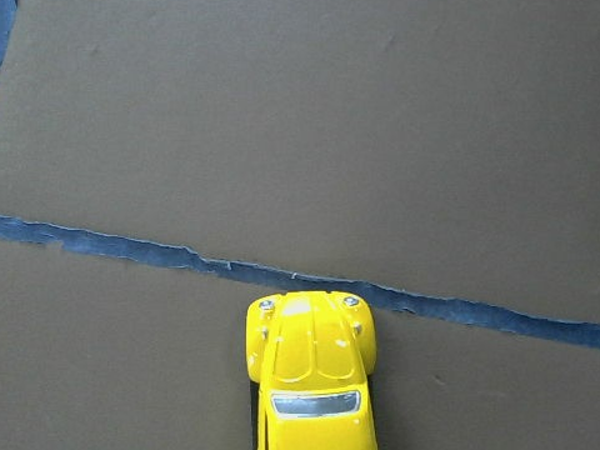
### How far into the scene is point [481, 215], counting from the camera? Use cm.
roughly 24.0 cm

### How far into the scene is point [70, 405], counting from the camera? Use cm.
roughly 22.3 cm

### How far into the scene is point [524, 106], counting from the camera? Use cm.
roughly 24.7 cm

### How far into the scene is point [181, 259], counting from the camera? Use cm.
roughly 23.2 cm

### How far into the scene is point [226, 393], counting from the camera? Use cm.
roughly 22.6 cm

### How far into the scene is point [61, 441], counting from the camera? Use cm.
roughly 22.1 cm

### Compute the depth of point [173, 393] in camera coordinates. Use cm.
roughly 22.5 cm

